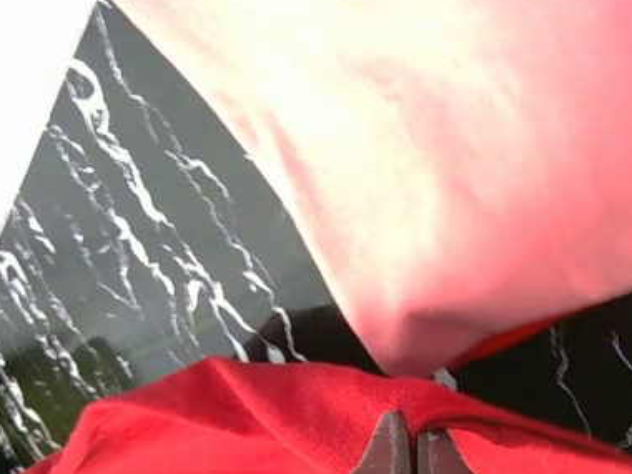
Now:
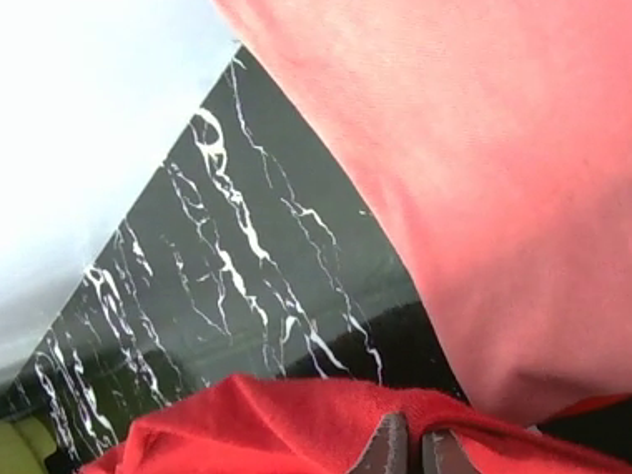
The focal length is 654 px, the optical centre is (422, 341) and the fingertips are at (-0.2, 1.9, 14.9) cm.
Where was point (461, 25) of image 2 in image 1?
out of view
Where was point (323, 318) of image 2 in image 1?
[226, 279]
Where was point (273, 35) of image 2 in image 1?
out of view
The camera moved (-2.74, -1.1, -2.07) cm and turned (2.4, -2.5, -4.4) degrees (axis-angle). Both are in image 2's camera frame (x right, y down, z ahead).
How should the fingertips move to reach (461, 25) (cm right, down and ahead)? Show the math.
Same point in image 1: out of view, so can't triangulate
Estimated depth ≈ 19.7 cm
Right of the camera = (x - centre x) · depth / focal length = (461 - 422) · 19.7 / 654 = 1.2 cm
Down from the camera = (y - centre y) · depth / focal length = (25 - 341) · 19.7 / 654 = -9.5 cm
Offset = (right, down, depth) - fingertips = (1.2, -9.5, 19.7) - (-0.2, 1.9, 14.9) = (1.4, -11.4, 4.8) cm
Between the fingers? no
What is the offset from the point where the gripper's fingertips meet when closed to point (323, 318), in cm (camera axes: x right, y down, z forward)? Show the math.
Same point in image 1: (226, 279)
Lens distortion: small
Corrected for the turn = (226, 279) rotated by (-2.4, 2.5, 4.4) degrees = (262, 294)
Shift in x = 262 - 323 = -61 px
Pixels from centre = 262 - 422 = -160 px
Depth = (focal length · move right - pixels from centre · move ahead) / shift = (654 · (-2.74) - (-160) · (-2.07)) / (-61) = (-1791.96 - 331.2) / (-61) = -2123.16 / (-61) = 34.8 cm
Right of the camera = (x - centre x) · depth / focal length = (323 - 422) · 34.8 / 654 = -5.3 cm
Down from the camera = (y - centre y) · depth / focal length = (318 - 341) · 34.8 / 654 = -1.2 cm
Offset = (right, down, depth) - fingertips = (-5.3, -1.2, 34.8) - (-0.2, 1.9, 14.9) = (-5.1, -3.1, 19.9) cm
Between the fingers? no
